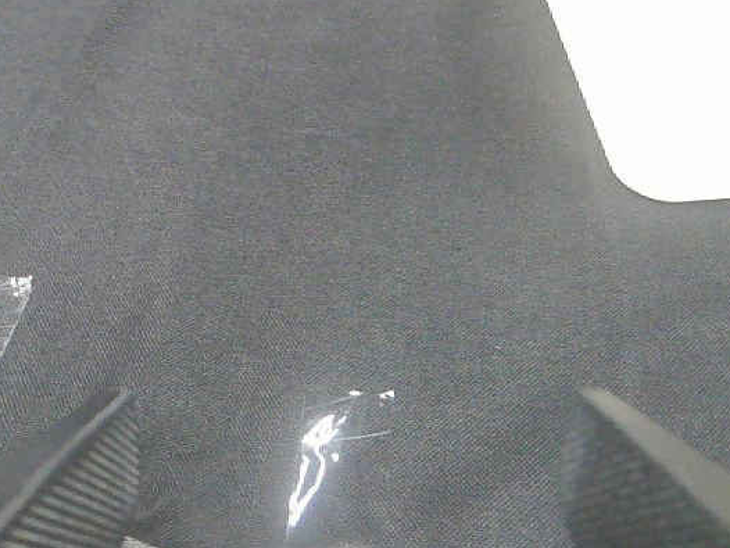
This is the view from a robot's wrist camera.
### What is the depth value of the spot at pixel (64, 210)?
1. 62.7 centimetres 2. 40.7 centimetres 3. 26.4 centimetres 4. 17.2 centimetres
2

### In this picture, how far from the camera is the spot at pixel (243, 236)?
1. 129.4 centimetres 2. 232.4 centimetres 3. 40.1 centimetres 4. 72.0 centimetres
3

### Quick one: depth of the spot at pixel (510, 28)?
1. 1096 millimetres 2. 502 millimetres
2

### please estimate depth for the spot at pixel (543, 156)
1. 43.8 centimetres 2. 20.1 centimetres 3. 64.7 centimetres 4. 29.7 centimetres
1

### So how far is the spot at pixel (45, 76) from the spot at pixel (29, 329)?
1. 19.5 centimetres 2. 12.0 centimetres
1

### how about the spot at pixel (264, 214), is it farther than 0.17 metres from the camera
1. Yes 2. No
1

